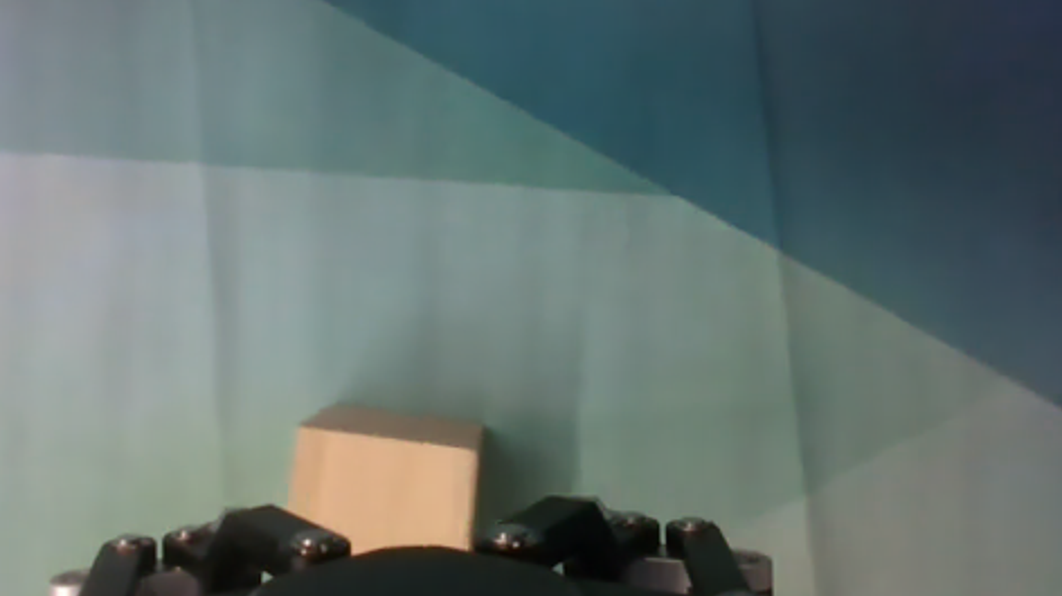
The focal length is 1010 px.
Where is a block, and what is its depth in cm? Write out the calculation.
Position in the image: (385, 466)
Endpoints: (292, 470), (475, 496)
Size in pixels = sqrt((475 - 292)^2 + (496 - 470)^2) = 185 px
Physical size ≈ 5.9 cm
Distance = focal length * physical size / size in pixels = 1010 * 5.9 / 185 = 32.2 cm
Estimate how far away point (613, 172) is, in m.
0.38
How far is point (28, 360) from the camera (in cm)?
39.6
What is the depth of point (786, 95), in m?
0.38
